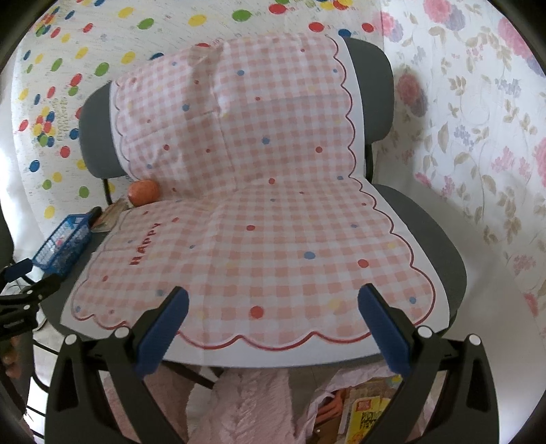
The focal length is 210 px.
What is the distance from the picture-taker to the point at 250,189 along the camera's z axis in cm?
43.3

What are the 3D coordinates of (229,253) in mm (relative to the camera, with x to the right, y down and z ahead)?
(-58, 31, 282)

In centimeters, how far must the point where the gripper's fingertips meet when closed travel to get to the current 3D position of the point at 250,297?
11.2

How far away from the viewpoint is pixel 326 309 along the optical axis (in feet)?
0.702

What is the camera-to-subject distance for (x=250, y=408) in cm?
22.2

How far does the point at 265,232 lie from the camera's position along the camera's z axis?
0.319 metres

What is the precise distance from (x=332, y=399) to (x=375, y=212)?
0.365 metres

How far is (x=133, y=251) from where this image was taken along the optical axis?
1.000 feet

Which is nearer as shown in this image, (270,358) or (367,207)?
(270,358)

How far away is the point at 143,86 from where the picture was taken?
329 mm

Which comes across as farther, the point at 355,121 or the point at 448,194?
the point at 448,194

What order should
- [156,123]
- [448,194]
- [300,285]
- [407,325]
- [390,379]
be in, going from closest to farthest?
[407,325] → [300,285] → [390,379] → [156,123] → [448,194]

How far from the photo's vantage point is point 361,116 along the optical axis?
37.3cm

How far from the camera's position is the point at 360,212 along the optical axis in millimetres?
345

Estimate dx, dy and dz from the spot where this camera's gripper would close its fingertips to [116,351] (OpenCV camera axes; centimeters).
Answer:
(-5.8, 0.7, -7.8)

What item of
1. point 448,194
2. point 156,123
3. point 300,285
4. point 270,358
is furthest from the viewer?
point 448,194

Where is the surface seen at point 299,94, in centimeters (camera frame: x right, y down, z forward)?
(5.4, -27.5, 36.0)

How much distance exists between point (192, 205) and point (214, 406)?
14.58 inches

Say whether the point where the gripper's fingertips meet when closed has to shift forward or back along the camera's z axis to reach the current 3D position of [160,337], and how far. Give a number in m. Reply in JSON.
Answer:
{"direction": "back", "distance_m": 0.055}

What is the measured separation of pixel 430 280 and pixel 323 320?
0.155 metres

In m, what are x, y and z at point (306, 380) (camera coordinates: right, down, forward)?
(0.061, 0.266, 0.302)

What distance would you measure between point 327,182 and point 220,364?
40.6 cm

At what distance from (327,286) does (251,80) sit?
398mm

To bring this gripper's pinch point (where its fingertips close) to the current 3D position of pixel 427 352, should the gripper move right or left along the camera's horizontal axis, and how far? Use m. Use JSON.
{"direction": "right", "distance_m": 0.055}

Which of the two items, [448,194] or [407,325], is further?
[448,194]

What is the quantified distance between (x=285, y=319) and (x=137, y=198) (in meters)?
0.437

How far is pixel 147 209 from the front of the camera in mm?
424
